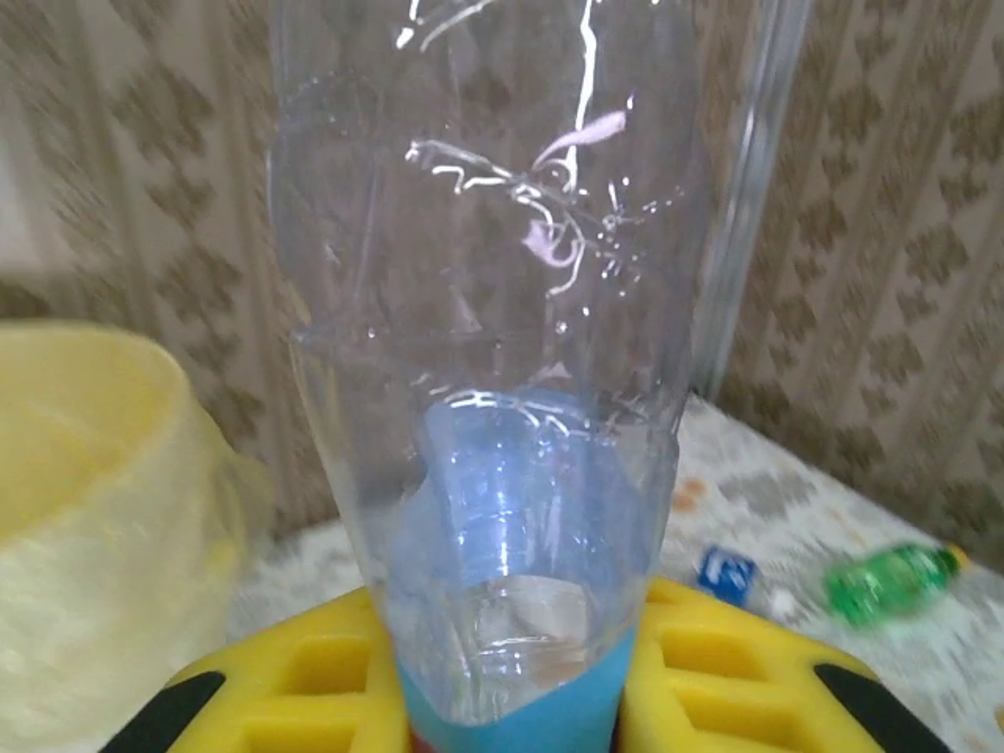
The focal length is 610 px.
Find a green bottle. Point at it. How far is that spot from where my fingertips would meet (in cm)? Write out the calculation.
Where the fingertips would meet: at (519, 601), depth ≈ 9.4 cm
Green bottle: at (901, 579), depth ≈ 57.6 cm
Ahead = object depth − fingertip depth = 57.6 − 9.4 = 48.2 cm
Right of the fingertips ≈ 37.4 cm
Down from the fingertips ≈ 15.8 cm
Distance = √(ahead² + right² + down²) = √(48.2² + 37.4² + 15.8²) = 63.0 cm
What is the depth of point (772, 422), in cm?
93.5
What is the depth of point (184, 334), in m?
0.528
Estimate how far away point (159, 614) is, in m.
0.317
